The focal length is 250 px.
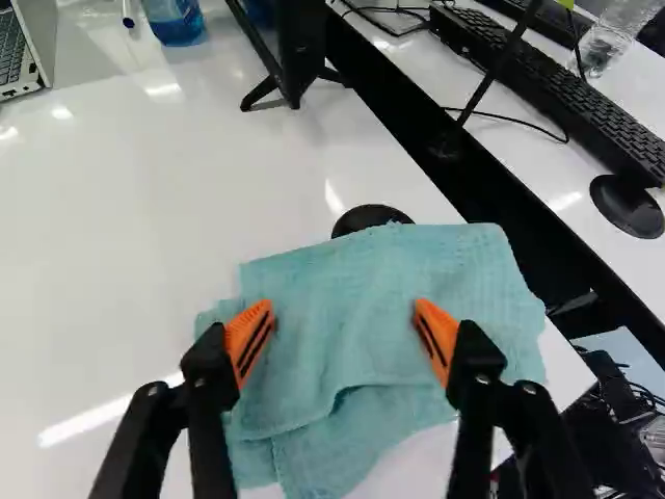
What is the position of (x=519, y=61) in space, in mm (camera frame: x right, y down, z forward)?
(251, -279, 343)

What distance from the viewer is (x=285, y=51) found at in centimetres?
21.5

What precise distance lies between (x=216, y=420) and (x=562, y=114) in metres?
0.472

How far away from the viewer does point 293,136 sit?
0.296m

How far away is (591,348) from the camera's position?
0.939 metres

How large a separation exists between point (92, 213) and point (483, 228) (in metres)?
0.362

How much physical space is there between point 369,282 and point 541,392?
11.6 centimetres

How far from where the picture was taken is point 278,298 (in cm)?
18.7

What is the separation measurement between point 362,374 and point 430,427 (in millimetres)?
70

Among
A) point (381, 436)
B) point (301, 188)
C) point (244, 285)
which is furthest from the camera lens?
point (301, 188)

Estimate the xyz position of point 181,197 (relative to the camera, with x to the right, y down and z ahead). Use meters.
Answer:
(-0.160, -0.062, 0.246)

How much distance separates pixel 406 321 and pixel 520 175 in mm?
238

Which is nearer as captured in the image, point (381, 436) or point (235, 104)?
point (381, 436)

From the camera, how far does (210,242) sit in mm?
225

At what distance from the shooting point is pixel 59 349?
0.176m

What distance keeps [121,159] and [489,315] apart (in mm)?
389

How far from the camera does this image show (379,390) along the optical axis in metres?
0.155

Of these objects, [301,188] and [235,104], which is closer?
[301,188]

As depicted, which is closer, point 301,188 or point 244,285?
point 244,285

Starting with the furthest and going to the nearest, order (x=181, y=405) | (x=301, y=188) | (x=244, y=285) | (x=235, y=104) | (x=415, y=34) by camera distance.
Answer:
(x=415, y=34)
(x=235, y=104)
(x=301, y=188)
(x=244, y=285)
(x=181, y=405)

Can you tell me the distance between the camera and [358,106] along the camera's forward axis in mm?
331

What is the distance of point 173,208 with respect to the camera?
0.240 m

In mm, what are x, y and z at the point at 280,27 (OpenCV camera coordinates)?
(-51, -190, 201)
